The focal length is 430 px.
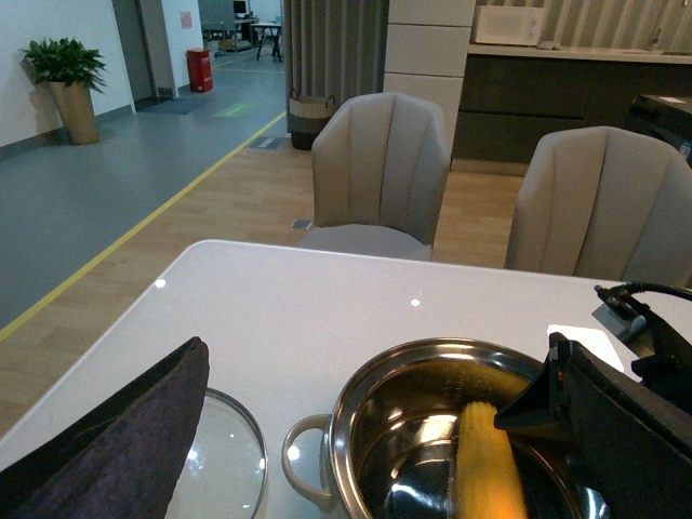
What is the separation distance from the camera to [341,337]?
0.651m

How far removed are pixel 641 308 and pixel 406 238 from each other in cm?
123.0

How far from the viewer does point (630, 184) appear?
3.652 ft

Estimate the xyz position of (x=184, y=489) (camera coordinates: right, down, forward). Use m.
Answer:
(-0.163, 0.227, 0.434)

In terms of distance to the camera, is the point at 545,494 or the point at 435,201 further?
the point at 435,201

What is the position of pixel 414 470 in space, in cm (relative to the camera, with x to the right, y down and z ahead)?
(6.7, 19.7, 41.3)

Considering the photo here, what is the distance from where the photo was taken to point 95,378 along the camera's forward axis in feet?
1.864

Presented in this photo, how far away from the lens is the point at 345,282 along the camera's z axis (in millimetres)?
780

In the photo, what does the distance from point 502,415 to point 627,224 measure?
1.043 meters

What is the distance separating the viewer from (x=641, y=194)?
3.638 ft

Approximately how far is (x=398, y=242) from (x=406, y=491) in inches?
45.24

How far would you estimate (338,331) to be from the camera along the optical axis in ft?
2.176

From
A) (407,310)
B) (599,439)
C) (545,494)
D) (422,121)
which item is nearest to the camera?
(599,439)

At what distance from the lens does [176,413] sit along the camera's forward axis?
0.085 metres

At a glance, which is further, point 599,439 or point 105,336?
point 105,336

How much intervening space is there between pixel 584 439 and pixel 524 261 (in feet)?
3.871

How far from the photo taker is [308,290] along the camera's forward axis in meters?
0.759

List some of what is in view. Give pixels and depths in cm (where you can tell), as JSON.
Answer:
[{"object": "round glass lid", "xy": [222, 466]}, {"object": "corn", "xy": [487, 466], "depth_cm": 35.9}]
